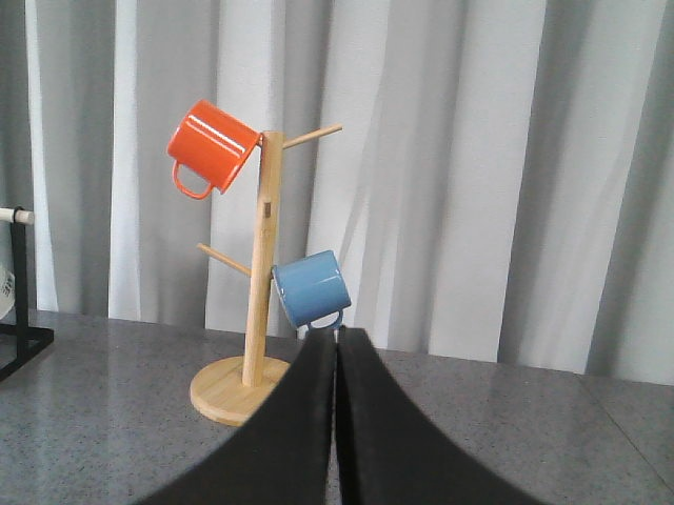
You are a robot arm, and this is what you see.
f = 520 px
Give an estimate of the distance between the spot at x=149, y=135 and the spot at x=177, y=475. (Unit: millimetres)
My estimate is 416 millimetres.

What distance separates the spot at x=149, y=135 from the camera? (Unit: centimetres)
Around 67.0 centimetres.

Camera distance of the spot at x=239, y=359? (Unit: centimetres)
That's 63.3 centimetres.

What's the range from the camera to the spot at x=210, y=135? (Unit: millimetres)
477 millimetres from the camera.

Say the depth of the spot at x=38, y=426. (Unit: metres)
The depth is 0.491 metres.

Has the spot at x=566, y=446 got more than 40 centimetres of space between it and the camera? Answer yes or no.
Yes.

